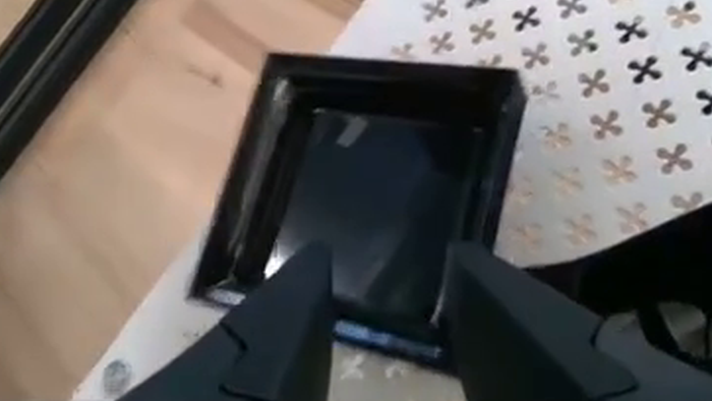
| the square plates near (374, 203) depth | 5.8 inches. |
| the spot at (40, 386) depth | 15.4 inches. |
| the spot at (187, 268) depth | 7.1 inches. |
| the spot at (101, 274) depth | 15.7 inches. |
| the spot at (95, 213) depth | 16.4 inches. |
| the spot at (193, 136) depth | 15.8 inches. |
